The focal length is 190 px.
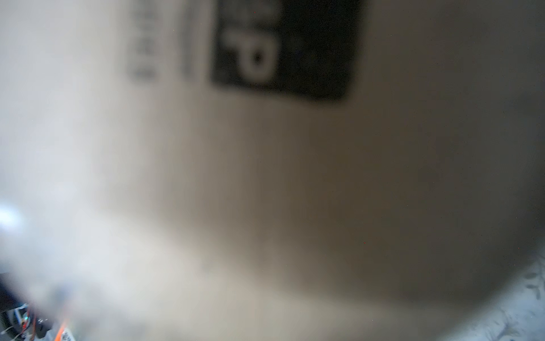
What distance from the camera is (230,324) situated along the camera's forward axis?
0.09 m

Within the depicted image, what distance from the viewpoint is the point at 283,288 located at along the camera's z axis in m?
0.08

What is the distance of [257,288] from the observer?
8.3cm

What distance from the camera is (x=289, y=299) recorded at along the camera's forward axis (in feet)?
0.28
